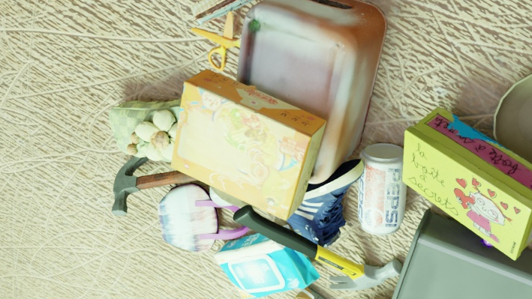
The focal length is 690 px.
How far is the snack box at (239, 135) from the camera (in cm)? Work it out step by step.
Edge pixels: (179, 115), (313, 168)
True size ≈ 20.5 cm
Size in the image = √((313 - 179)² + (168 - 115)²) = 144 px
Distance = focal length × true size / size in the image = 690 × 20.5 / 144 = 98.2 cm
